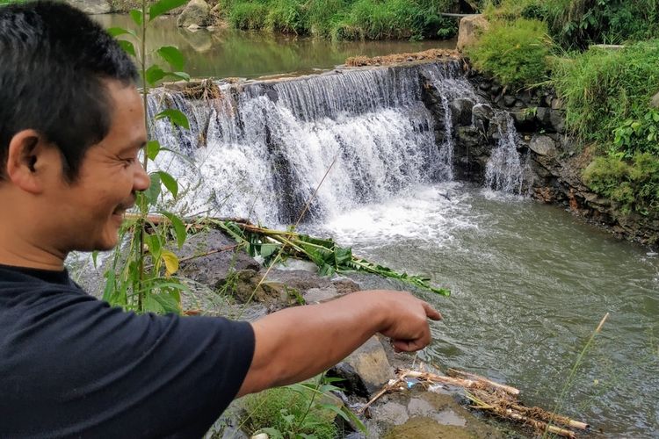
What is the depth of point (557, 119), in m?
8.72
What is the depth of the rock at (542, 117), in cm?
886.7
